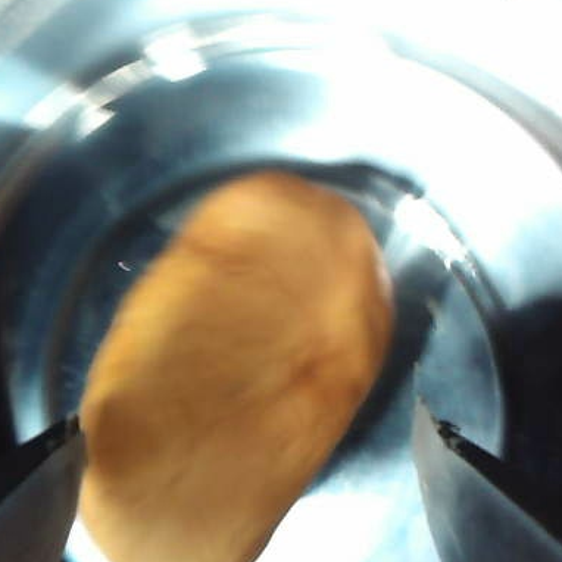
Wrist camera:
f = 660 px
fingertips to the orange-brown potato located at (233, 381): 1.8cm
